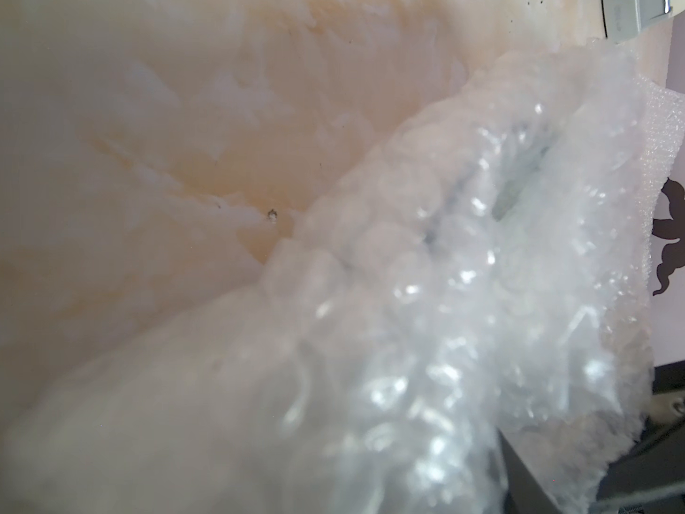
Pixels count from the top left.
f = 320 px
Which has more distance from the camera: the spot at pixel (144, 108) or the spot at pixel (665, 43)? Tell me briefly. The spot at pixel (665, 43) is further.
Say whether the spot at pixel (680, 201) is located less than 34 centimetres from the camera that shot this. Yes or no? No
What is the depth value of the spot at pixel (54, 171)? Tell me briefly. The depth is 7.1 centimetres.
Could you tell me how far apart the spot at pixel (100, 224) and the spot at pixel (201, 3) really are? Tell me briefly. approx 5.5 centimetres
